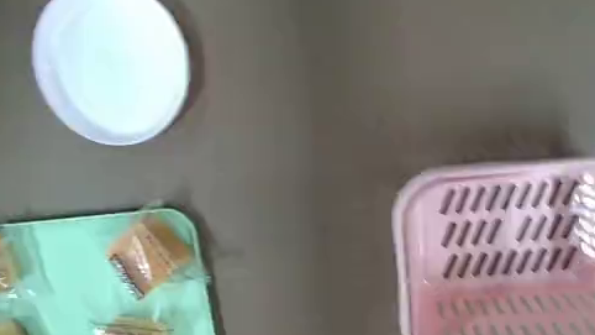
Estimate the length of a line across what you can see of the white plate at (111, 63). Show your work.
Actual size ≈ 18.8 cm
Edge pixels: (32, 61), (188, 61)
Apparent size = 188 - 32 = 156 px
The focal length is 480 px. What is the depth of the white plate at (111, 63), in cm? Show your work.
Depth = focal length · actual size / apparent size = 480 · 18.8 / 156 = 57.8 cm
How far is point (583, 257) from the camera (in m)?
0.58
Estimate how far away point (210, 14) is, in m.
0.55
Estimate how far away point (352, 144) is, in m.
0.57
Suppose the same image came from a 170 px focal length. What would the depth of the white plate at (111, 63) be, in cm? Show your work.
Depth = focal length · actual size / apparent size = 170 · 18.8 / 156 = 20.5 cm
